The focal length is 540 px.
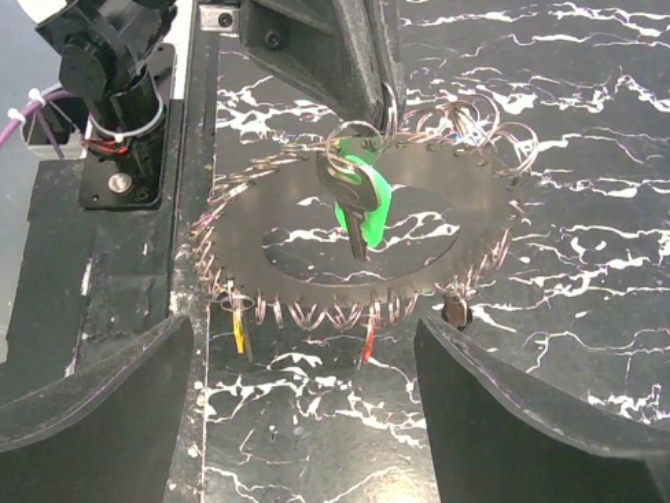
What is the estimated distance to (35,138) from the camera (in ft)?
1.59

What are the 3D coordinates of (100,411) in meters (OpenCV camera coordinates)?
(-0.037, 0.025, 0.083)

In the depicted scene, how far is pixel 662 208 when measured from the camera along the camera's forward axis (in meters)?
0.48

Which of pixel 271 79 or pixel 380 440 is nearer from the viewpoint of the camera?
pixel 380 440

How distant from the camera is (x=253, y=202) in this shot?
190mm

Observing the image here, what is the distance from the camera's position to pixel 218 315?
1.350 ft

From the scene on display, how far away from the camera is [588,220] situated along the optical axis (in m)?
0.47

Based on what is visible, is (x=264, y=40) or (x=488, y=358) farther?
(x=264, y=40)

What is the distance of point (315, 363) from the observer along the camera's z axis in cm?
39.7

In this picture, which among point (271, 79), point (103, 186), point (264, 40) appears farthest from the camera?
point (271, 79)

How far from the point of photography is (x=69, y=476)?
72 mm

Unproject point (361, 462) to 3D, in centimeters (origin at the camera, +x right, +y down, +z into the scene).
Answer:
(1.8, 14.4, 36.6)

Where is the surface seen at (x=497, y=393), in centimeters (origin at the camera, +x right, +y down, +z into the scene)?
(2.7, 2.4, 9.2)

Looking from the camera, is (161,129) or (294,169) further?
(161,129)

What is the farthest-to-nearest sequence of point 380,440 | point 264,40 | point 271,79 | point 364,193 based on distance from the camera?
point 271,79, point 380,440, point 264,40, point 364,193

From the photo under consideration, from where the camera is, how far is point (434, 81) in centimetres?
54.1

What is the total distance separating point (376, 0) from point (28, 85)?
0.47m

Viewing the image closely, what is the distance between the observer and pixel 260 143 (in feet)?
1.62

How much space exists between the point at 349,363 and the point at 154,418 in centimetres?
29.6

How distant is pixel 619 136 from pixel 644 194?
6.6 centimetres

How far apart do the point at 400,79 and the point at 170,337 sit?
0.341 ft

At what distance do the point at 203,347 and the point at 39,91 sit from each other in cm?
31.4

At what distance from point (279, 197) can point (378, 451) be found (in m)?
0.24
